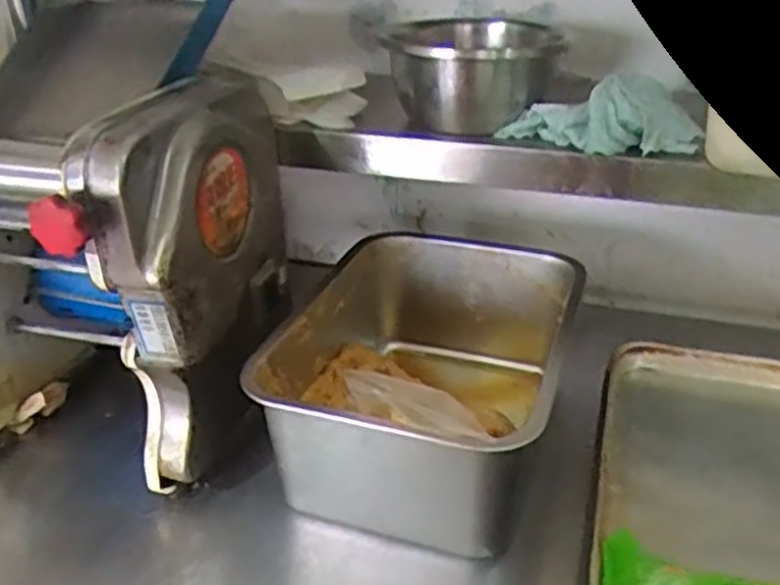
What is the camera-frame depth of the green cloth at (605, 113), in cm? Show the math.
Edges: (493, 135), (703, 140)
Physical size parallel to the image plane ≈ 20.1 cm
Size in the image = √((703 - 493)² + (140 - 135)²) = 210 px
Focal length ≈ 750 px
Distance = focal length · physical size / size in the image = 750 · 20.1 / 210 = 71.8 cm
